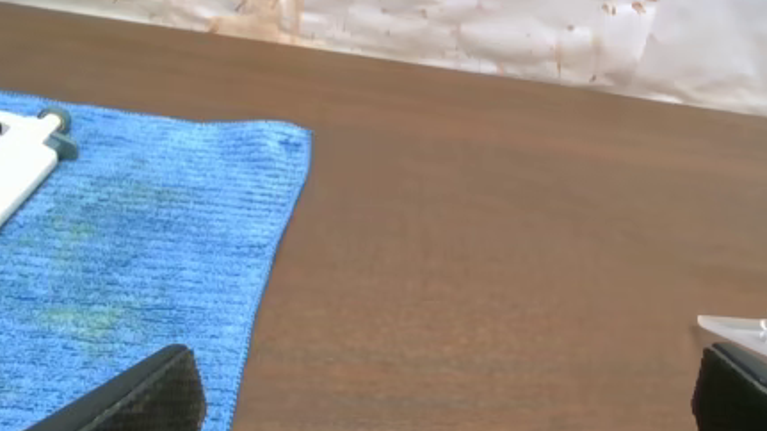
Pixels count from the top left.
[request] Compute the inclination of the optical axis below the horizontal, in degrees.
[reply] 38
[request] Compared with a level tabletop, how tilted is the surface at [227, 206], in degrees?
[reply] 1
